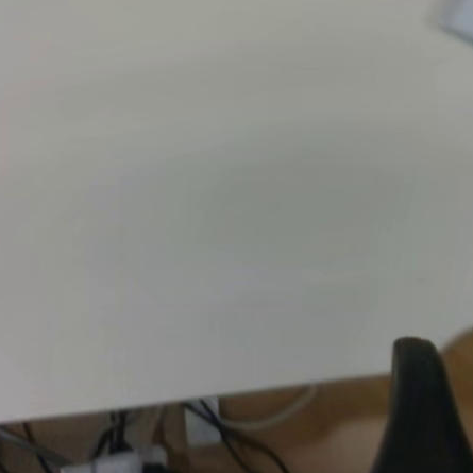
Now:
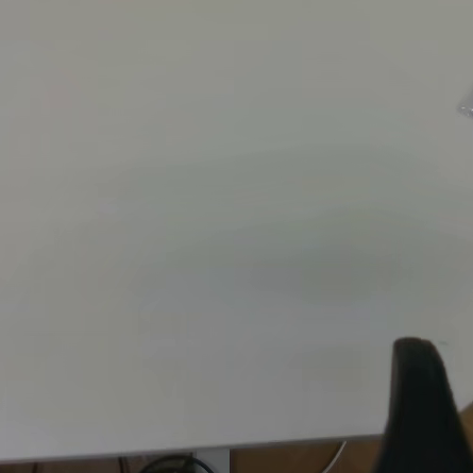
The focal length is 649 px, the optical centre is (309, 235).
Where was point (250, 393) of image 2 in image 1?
[225, 338]
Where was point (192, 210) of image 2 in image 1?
[149, 150]
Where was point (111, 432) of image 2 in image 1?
[85, 386]
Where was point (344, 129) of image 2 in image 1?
[306, 50]
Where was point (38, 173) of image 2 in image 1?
out of view
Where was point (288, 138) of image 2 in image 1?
[246, 64]
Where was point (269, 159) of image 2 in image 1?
[227, 89]
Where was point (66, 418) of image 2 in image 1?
[37, 376]
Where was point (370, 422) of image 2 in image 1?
[348, 358]
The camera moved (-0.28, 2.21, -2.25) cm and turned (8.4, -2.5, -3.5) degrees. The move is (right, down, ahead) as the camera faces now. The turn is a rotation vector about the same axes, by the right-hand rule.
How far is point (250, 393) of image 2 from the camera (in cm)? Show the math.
Same point in image 1: (225, 338)
Lens distortion: small
Without the rotation = (225, 338) rotated by (-8.4, 2.5, 3.5) degrees = (242, 433)
Disparity in y = 433 - 393 = 40 px
Pixels from centre = 433 - 235 = 198 px
Depth = (focal length × move down - pixels from centre × move ahead) / disparity = (649 × 2.21 - 198 × (-2.25)) / 40 = (1434.29 - (-445.5)) / 40 = 1879.79 / 40 = 47.0 cm
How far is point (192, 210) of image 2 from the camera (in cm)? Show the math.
Same point in image 1: (149, 150)
Lens distortion: small
Without the rotation = (149, 150) rotated by (-8.4, 2.5, 3.5) degrees = (183, 237)
Disparity in y = 237 - 210 = 27 px
Pixels from centre = 237 - 235 = 2 px
Depth = (focal length × move down - pixels from centre × move ahead) / disparity = (649 × 2.21 - 2 × (-2.25)) / 27 = (1434.29 - (-4.5)) / 27 = 1438.79 / 27 = 53.3 cm
